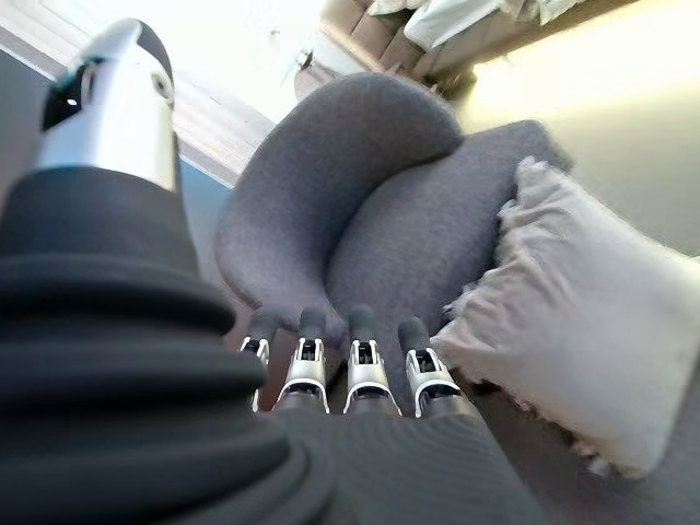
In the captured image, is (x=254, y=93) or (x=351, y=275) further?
(x=254, y=93)

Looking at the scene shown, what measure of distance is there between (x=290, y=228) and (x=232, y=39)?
1.390 m

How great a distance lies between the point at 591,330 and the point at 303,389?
0.564 metres

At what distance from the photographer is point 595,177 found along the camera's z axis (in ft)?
2.876

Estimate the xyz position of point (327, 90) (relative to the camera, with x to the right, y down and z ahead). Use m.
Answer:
(0.019, -0.522, 0.960)

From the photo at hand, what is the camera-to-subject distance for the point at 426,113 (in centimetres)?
81.9

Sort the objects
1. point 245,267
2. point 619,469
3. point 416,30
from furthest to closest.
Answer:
point 416,30 → point 245,267 → point 619,469

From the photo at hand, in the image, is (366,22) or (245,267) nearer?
(245,267)

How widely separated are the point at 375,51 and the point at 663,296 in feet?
6.385

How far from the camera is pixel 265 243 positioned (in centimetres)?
94.0

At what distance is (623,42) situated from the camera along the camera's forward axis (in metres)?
1.003

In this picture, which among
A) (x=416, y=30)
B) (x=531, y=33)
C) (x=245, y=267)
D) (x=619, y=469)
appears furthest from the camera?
(x=416, y=30)

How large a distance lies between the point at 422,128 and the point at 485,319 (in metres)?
0.544

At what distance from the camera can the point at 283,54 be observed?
184.3cm

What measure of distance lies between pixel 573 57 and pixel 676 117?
0.586m

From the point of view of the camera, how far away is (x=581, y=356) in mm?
502

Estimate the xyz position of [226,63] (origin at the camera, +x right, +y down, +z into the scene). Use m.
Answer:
(-0.513, -1.108, 1.772)

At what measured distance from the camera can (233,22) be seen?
174.8 centimetres

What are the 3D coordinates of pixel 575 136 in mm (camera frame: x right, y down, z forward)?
(787, -405, 997)

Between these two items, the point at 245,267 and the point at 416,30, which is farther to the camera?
the point at 416,30

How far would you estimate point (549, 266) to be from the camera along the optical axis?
1.662 ft

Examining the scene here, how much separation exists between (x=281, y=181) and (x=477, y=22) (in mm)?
1342

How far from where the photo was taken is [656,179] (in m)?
0.738
